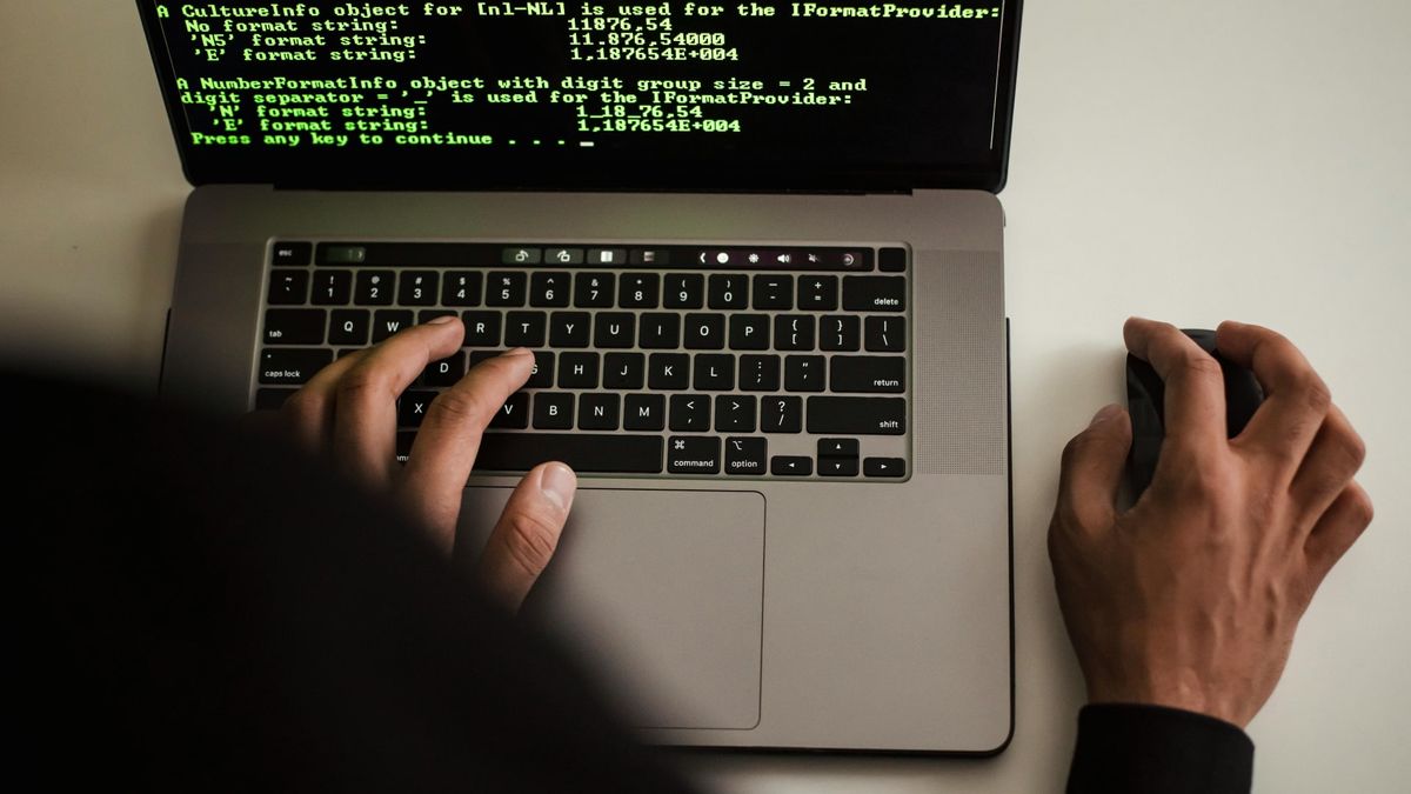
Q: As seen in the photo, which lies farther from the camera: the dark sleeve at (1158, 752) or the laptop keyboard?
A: The laptop keyboard lies farther out.
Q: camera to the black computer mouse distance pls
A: I'd estimate 66.9 cm.
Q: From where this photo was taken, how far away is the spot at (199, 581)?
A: That's 35.0 cm.
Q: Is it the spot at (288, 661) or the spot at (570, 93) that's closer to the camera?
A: The spot at (288, 661) sits closer.
